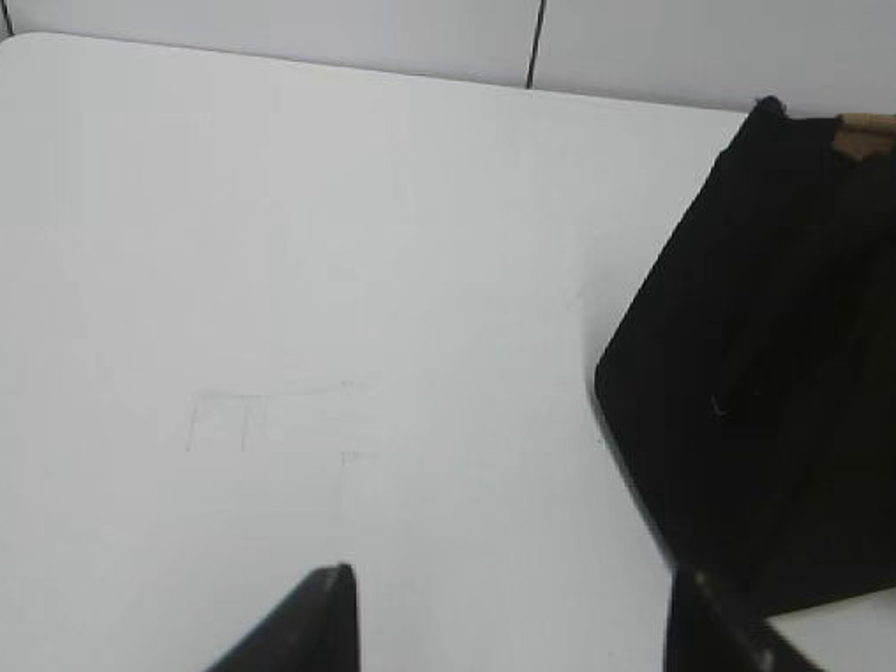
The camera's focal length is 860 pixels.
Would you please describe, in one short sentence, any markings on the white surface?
It has a few faint, thin grey lines, some meeting at corners.
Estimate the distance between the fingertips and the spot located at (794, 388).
24.9 cm
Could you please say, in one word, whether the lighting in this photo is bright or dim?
Bright
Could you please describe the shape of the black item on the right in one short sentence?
The visible part of it is broad and angular, with a blunt corner pointing left.
